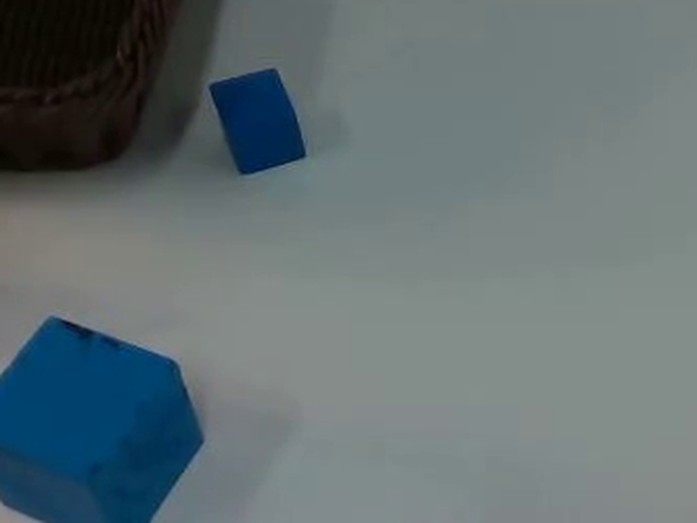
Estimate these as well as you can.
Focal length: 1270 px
- depth of the blue cube at 84,431 (inches): 15.5
- the blue cube at 84,431 grip opening (inches): 2.6
